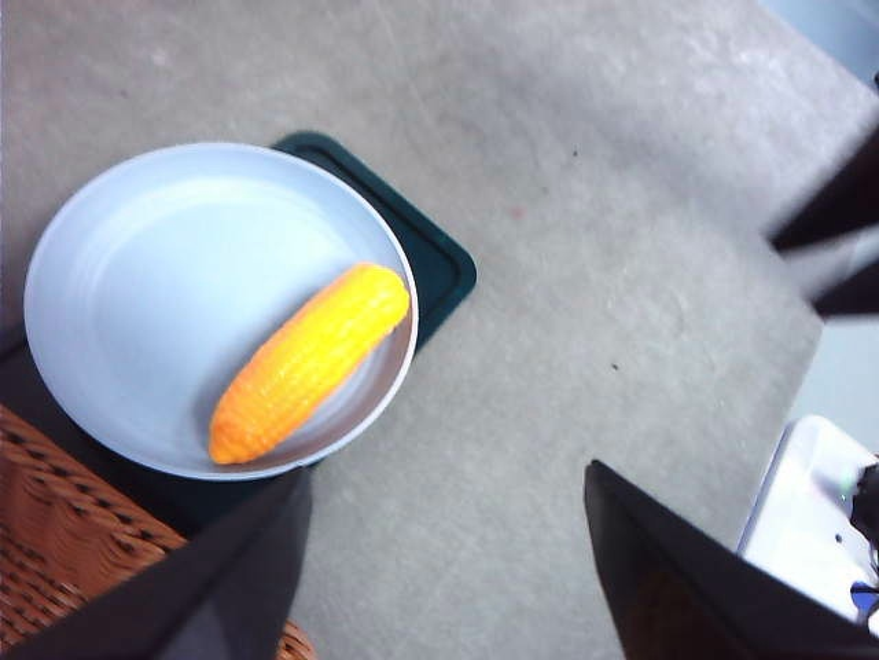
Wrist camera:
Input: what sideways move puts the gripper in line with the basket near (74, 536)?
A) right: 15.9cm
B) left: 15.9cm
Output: B) left: 15.9cm
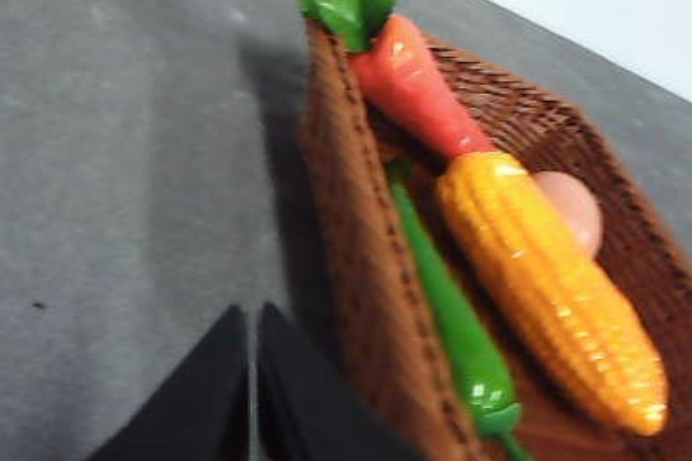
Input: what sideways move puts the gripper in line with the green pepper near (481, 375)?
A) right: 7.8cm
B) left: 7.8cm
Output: A) right: 7.8cm
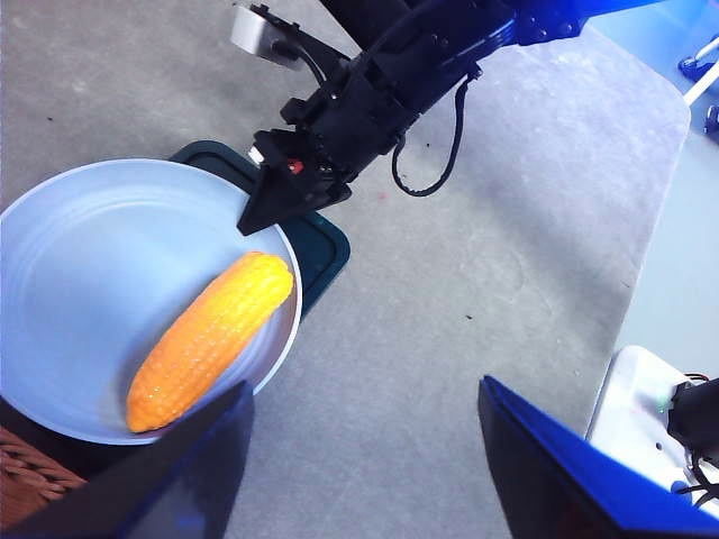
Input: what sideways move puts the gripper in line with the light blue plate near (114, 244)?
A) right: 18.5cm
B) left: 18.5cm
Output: B) left: 18.5cm
